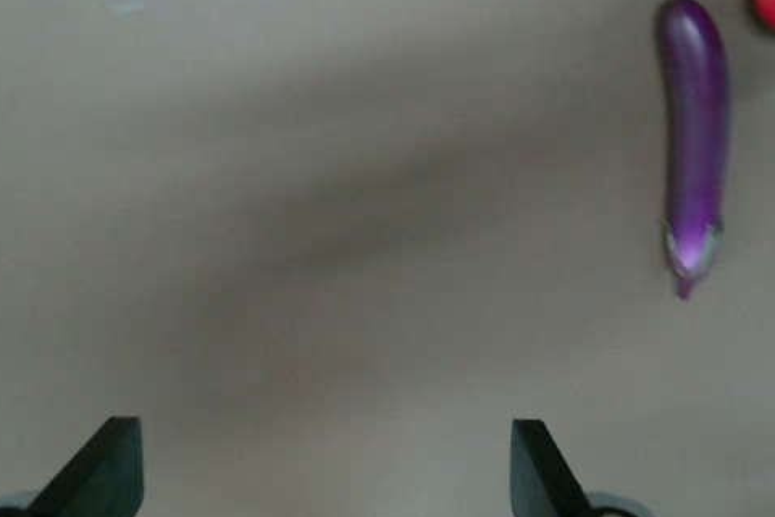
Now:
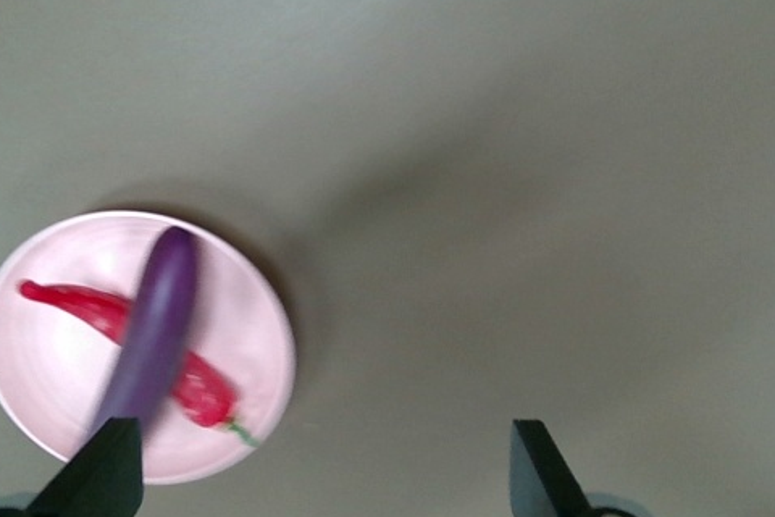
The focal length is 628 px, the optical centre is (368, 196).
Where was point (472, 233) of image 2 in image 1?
[94, 246]
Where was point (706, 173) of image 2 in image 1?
[295, 262]
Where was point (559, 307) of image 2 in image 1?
[154, 327]
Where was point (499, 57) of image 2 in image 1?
[151, 116]
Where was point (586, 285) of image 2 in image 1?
[181, 317]
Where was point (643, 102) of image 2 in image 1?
[258, 192]
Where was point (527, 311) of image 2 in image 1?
[127, 322]
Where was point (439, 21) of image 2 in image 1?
[108, 71]
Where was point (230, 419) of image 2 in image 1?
out of view
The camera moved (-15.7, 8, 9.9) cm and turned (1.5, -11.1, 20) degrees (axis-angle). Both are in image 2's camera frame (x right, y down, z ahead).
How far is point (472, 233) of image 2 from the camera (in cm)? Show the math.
In image 1: (94, 246)
Lens distortion: small
With the camera's turn undone = (94, 246) rotated by (-1.5, 11.1, -20) degrees = (260, 325)
Disparity in x = 260 - 472 = -212 px
Pixels from centre = 260 - 368 = -108 px
Depth = (focal length * move right - pixels from centre * move ahead) / disparity = (628 * (-15.7) - (-108) * 9.9) / (-212) = (-9859.6 - (-1069.2)) / (-212) = -8790.4 / (-212) = 41.5 cm
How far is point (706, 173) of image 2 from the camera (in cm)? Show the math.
In image 1: (295, 262)
Lens distortion: small
With the camera's turn undone = (295, 262) rotated by (-1.5, 11.1, -20) degrees = (445, 278)
Disparity in x = 445 - 706 = -261 px
Pixels from centre = 445 - 368 = 77 px
Depth = (focal length * move right - pixels from centre * move ahead) / disparity = (628 * (-15.7) - 77 * 9.9) / (-261) = (-9859.6 - 762.3) / (-261) = -10621.9 / (-261) = 40.7 cm
